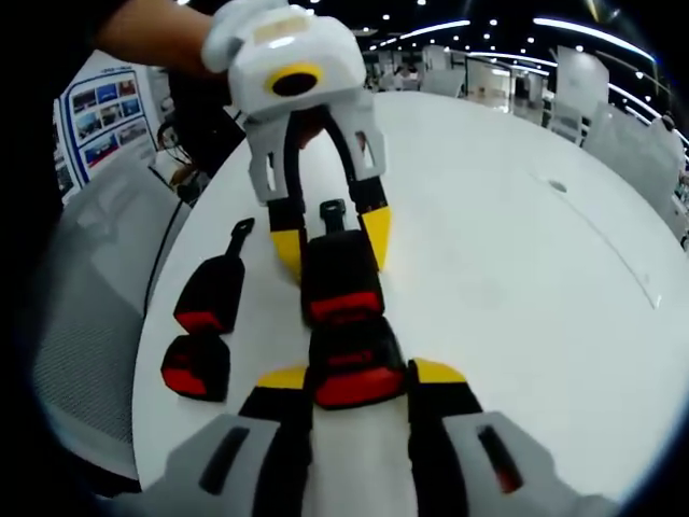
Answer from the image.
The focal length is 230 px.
Of the surface at [309, 209] and the surface at [381, 448], the one farther from the camera is the surface at [309, 209].
The distance from the camera to the surface at [376, 344] comes out to 11.0 cm.
The straight-line distance between the surface at [381, 448] and the surface at [309, 209] is 24.1 cm.
In camera coordinates, the surface at [309, 194] has a depth of 28.3 cm.
